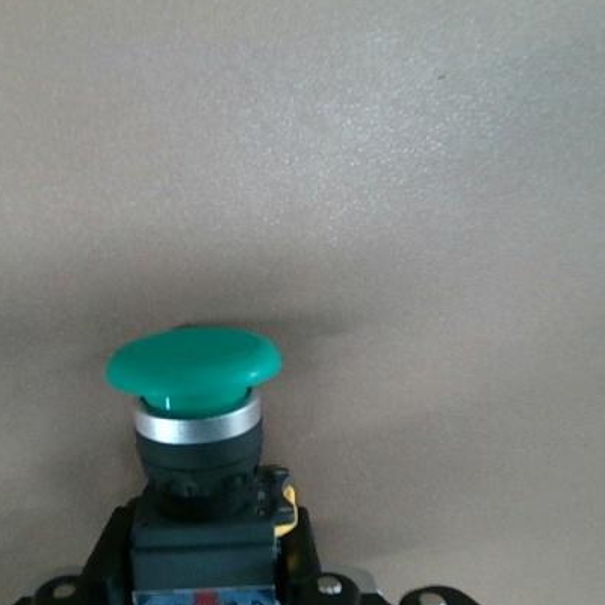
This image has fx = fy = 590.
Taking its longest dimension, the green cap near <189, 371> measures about 3.8cm.
